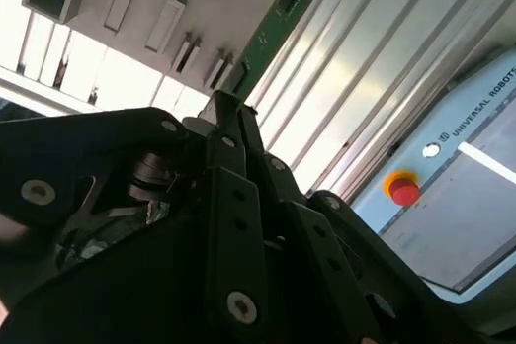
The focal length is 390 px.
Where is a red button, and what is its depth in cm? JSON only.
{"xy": [403, 190], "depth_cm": 40.6}
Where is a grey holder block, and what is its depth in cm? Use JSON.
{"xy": [60, 8], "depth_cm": 35.8}
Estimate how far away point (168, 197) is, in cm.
11.6
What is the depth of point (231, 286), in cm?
6.8
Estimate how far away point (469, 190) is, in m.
0.430
